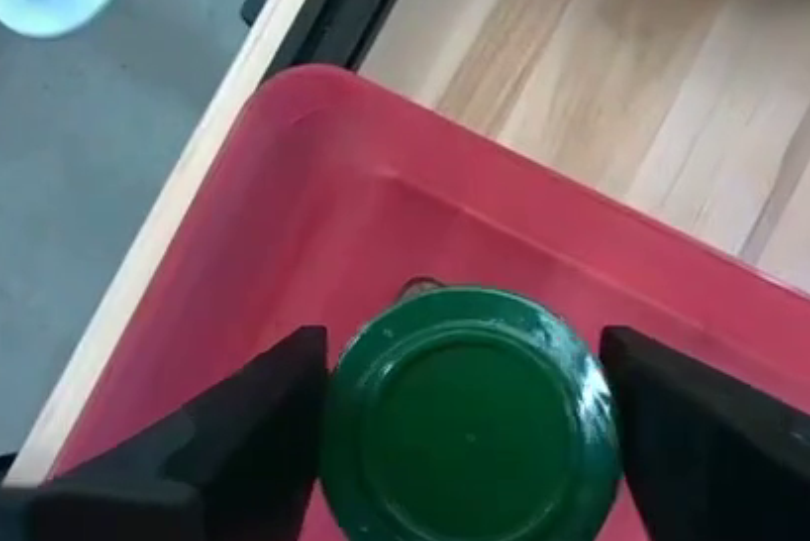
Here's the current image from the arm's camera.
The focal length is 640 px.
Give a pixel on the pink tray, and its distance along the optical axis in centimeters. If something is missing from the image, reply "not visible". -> 422,216, 21 centimeters
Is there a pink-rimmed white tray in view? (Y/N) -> N.
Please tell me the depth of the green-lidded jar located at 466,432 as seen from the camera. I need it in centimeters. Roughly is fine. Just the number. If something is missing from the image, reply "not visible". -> 9
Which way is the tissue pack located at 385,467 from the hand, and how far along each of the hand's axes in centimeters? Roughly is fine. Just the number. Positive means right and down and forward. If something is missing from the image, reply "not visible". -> not visible
